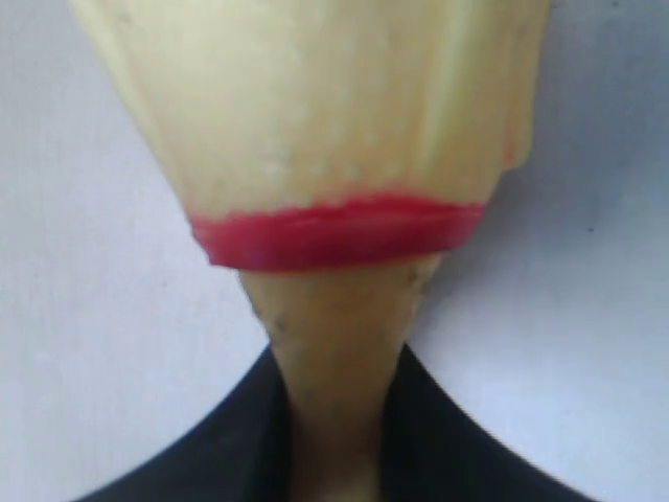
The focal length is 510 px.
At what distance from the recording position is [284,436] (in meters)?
0.081

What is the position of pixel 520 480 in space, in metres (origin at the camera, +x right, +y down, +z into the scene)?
(0.023, 0.031, 0.063)

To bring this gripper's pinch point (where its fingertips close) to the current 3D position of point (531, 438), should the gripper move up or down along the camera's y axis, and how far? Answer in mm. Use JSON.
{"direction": "down", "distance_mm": 22}

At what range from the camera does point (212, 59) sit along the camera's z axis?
6.6cm

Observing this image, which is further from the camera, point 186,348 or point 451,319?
point 186,348

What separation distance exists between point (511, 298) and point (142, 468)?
9.3 centimetres

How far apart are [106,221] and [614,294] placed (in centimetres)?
14.8

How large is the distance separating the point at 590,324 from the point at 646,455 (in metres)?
0.034

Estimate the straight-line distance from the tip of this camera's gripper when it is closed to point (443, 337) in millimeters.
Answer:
32

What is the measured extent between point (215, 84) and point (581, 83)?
86mm

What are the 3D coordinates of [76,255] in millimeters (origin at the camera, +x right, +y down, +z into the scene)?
(-86, 9, 175)

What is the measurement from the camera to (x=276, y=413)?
0.265 feet

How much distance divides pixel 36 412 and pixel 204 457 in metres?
0.161

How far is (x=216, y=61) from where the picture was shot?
0.066 m

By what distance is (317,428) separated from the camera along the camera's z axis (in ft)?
0.293

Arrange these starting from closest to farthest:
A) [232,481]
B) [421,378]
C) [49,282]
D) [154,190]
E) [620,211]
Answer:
[232,481] → [421,378] → [620,211] → [154,190] → [49,282]

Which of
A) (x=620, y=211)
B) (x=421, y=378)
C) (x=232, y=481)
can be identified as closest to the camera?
(x=232, y=481)

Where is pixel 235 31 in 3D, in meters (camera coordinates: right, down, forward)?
(-0.012, -0.024, 0.064)

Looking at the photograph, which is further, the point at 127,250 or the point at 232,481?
the point at 127,250

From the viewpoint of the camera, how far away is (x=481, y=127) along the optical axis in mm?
77

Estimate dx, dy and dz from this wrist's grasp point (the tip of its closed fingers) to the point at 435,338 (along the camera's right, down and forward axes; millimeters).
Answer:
(25, -3, 16)

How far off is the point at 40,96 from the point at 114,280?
0.064m

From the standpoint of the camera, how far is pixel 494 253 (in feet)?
0.418

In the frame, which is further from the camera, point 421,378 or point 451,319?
point 451,319

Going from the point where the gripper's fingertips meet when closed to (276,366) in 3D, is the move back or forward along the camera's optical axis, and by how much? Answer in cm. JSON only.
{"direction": "back", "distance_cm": 2.4}

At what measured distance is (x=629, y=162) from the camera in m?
0.114

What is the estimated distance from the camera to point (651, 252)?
0.116m
